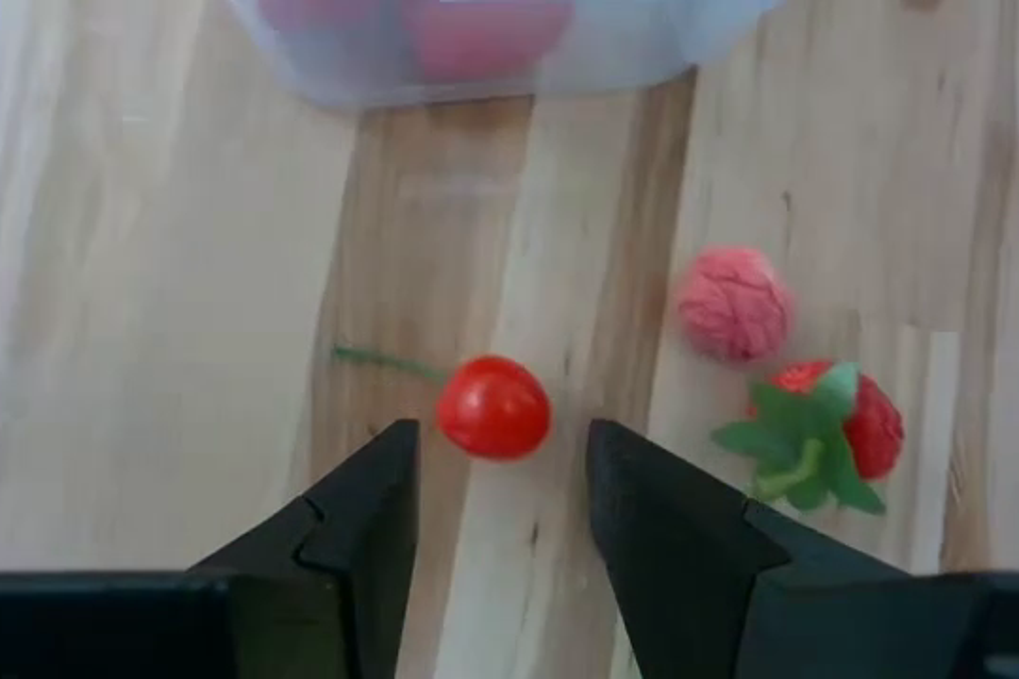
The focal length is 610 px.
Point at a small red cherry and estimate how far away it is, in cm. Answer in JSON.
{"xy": [493, 408], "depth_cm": 13.3}
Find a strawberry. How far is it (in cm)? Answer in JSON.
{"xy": [833, 425], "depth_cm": 13.2}
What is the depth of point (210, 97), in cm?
15.0
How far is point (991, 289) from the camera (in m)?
0.171
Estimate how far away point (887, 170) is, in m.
0.170
